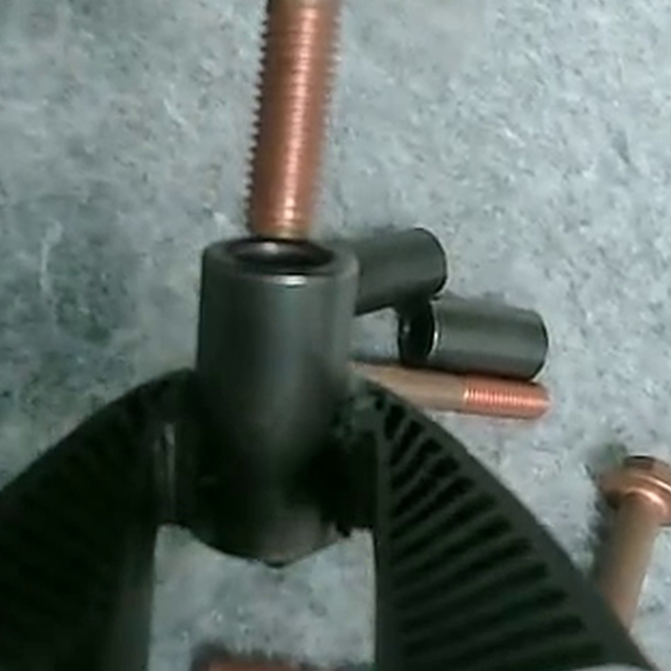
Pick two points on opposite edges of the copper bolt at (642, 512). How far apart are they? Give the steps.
Physical span ≈ 3.1 cm
Opposite edges: (640, 595), (644, 457)
Apparent span = √((644 - 640)² + (595 - 457)²) = 138 px
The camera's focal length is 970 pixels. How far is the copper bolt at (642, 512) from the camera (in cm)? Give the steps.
Depth = focal length × physical span / apparent span = 970 × 3.1 / 138 = 21.8 cm
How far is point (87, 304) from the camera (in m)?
0.20
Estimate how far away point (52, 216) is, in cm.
20.8
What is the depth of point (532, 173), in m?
0.29
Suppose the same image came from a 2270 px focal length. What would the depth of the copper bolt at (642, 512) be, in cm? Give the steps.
Depth = focal length × physical span / apparent span = 2270 × 3.1 / 138 = 51.0 cm
